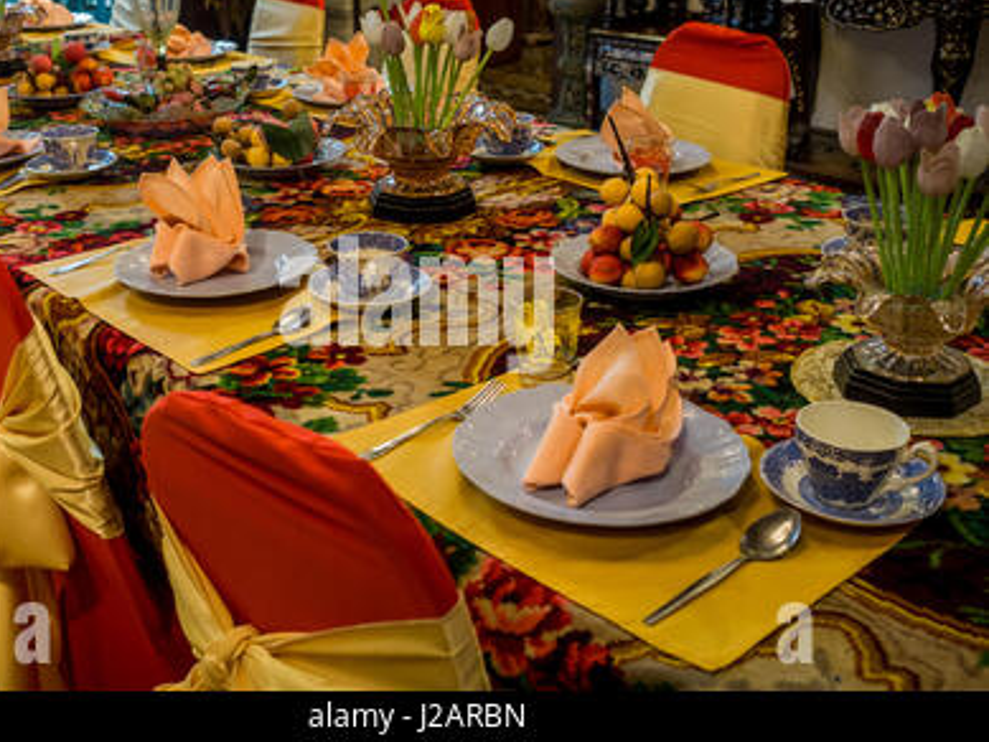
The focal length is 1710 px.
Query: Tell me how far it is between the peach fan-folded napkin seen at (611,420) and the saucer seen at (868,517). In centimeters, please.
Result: About 23 cm
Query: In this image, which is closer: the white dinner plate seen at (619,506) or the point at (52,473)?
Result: The white dinner plate seen at (619,506)
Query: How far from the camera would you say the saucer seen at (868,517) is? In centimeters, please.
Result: About 143 cm
